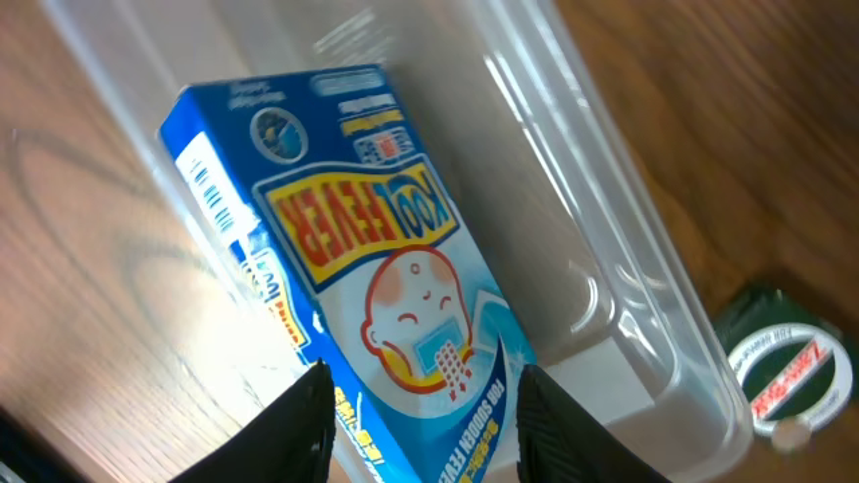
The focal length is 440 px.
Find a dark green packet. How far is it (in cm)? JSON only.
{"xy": [792, 354], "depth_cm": 20.2}
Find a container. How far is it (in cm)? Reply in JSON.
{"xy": [481, 61], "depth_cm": 21.7}
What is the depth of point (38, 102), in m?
0.251
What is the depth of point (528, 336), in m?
0.242
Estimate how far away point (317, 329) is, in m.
0.143
